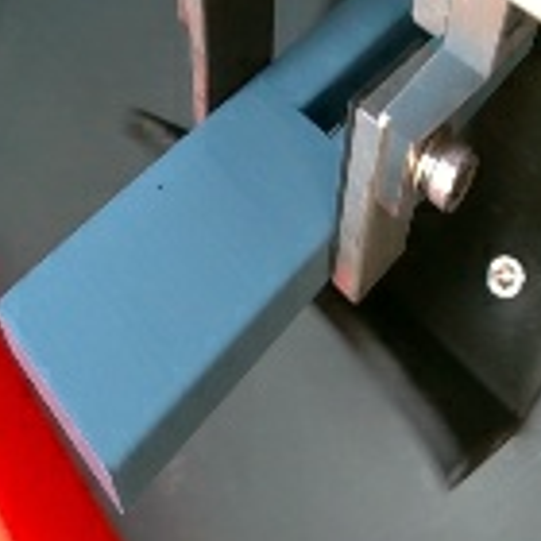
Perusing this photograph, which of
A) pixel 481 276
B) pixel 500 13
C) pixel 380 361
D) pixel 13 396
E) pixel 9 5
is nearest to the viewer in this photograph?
pixel 500 13

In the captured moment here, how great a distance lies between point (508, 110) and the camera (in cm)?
19.3

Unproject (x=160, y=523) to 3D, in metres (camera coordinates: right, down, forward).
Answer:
(-0.049, 0.085, 0.267)

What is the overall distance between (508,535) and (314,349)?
8.2 centimetres

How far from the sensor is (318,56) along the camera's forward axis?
0.571 ft

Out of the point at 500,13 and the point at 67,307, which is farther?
the point at 67,307

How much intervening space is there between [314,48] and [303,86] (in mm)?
13

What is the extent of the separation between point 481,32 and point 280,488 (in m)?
0.164

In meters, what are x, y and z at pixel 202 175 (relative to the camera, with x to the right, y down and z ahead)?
(-0.017, -0.017, 0.150)

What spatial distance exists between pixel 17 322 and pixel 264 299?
0.175 feet

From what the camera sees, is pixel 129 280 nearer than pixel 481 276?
Yes

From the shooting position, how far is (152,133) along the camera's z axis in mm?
184

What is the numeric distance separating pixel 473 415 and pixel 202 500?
13.5 centimetres

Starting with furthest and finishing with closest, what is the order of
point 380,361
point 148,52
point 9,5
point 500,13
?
point 9,5 > point 148,52 > point 380,361 > point 500,13

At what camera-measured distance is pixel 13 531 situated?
0.247m

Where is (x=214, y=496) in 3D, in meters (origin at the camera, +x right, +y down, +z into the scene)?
(-0.024, 0.072, 0.252)

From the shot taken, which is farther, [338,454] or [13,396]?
[13,396]

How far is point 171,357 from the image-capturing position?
126 mm

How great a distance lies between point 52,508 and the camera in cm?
26.8

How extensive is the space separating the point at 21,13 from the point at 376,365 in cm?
27.2

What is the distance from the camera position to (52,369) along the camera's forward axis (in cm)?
12.3

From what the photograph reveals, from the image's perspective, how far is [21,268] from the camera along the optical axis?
324 millimetres

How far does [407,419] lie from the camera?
14.7 centimetres
